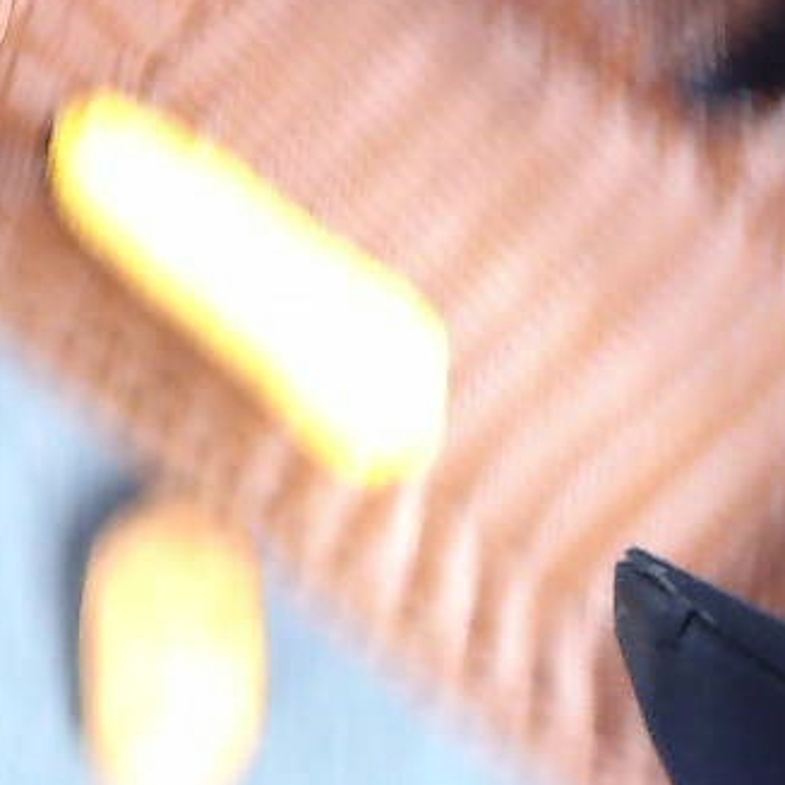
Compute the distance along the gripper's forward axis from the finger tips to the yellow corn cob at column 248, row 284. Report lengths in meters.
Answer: about 0.185 meters
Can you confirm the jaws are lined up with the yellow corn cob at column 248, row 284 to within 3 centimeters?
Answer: yes
